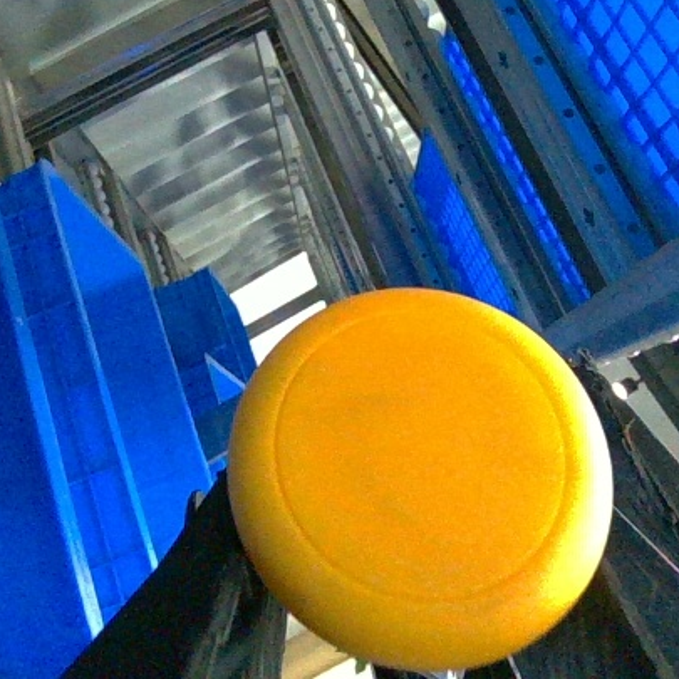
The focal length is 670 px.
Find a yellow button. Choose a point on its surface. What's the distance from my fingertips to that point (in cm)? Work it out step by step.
Where the fingertips would meet: pixel (377, 425), depth ≈ 10.2 cm
Yellow button: pixel (428, 478), depth ≈ 6.4 cm
Ahead = object depth - fingertip depth = 6.4 - 10.2 = -3.8 cm
Right of the fingertips ≈ 0.2 cm
Down from the fingertips ≈ -0.3 cm
Total distance = √(ahead² + right² + down²) = √((-3.8)² + 0.2² + (-0.3)²) = 3.8 cm
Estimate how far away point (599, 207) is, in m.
0.36
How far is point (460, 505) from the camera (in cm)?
6.3
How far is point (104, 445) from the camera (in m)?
0.52
